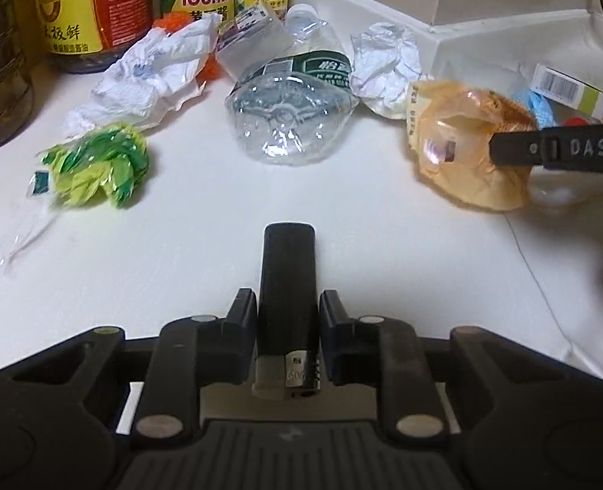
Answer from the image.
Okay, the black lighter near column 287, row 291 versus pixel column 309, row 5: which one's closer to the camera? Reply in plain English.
I'd say the black lighter near column 287, row 291.

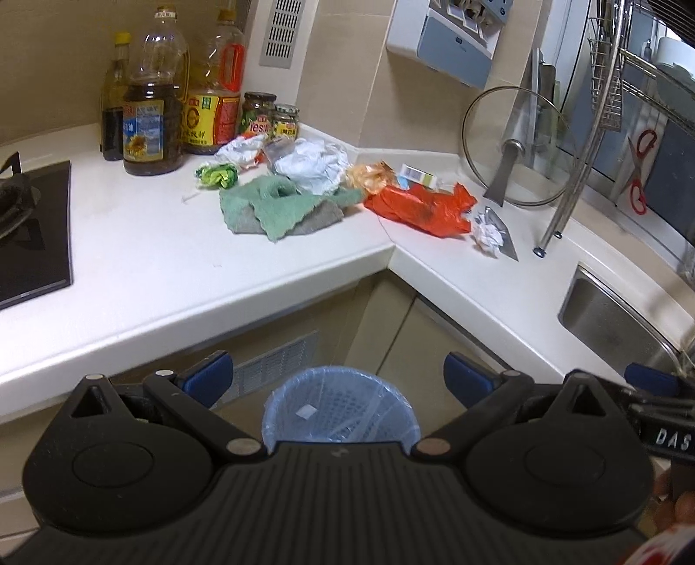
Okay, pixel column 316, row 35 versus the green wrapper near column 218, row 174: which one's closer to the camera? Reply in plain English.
I'd say the green wrapper near column 218, row 174.

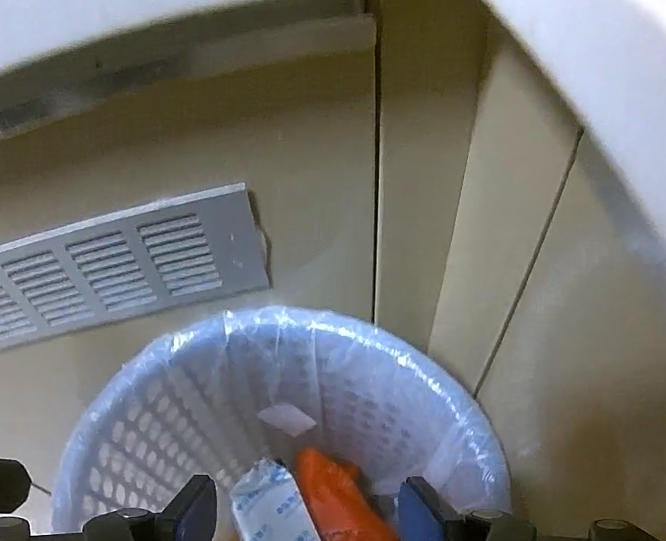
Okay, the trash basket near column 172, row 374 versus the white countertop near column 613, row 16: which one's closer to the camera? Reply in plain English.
I'd say the white countertop.

